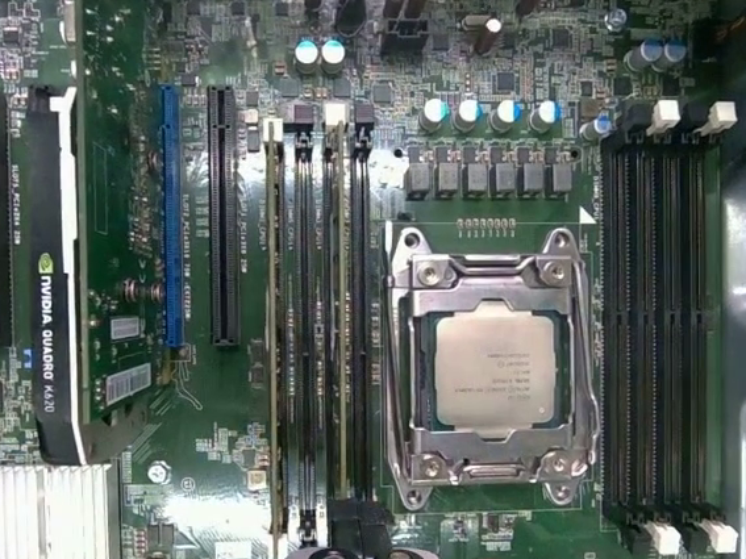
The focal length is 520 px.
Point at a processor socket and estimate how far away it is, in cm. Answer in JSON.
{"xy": [491, 363], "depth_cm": 18.5}
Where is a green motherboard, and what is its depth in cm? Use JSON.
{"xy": [232, 434], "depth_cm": 18.9}
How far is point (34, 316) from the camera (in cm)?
11.8
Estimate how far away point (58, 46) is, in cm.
18.5
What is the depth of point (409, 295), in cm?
18.8
